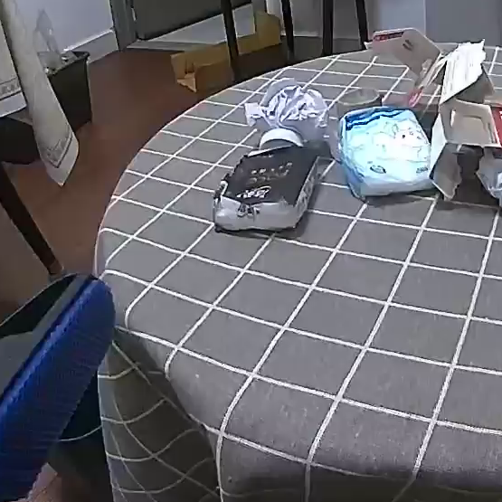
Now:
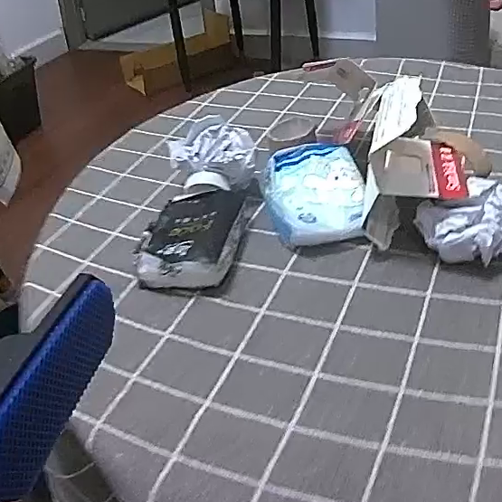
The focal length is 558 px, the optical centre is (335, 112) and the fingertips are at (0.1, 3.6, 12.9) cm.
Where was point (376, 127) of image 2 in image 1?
[443, 86]
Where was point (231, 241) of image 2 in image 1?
[305, 190]
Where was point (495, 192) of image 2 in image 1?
out of view
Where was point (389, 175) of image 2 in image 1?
[454, 131]
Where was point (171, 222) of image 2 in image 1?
[247, 173]
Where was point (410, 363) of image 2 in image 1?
[475, 295]
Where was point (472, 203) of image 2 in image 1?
out of view
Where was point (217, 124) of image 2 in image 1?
[292, 86]
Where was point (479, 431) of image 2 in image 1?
out of view
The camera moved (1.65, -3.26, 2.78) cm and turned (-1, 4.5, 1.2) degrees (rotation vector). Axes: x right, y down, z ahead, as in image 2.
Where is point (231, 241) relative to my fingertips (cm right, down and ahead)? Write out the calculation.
In image 1: (305, 190)
Lens distortion: too large to triangulate
Depth ≈ 31.0 cm
Right of the camera ≈ -6.0 cm
Down from the camera ≈ 7.4 cm
From the fingertips = (right, down, depth) - fingertips = (-6.0, 7.4, 31.0) - (0.1, 3.6, 12.9) = (-6.1, 3.8, 18.1) cm
Between the fingers? no
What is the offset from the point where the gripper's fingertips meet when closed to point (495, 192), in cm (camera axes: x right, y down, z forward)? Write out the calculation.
In image 1: out of view, so can't triangulate
Depth ≈ 31.0 cm
Right of the camera ≈ 9.2 cm
Down from the camera ≈ 4.6 cm
From the fingertips = (right, down, depth) - fingertips = (9.2, 4.6, 31.0) - (0.1, 3.6, 12.9) = (9.1, 1.0, 18.1) cm
Between the fingers? no
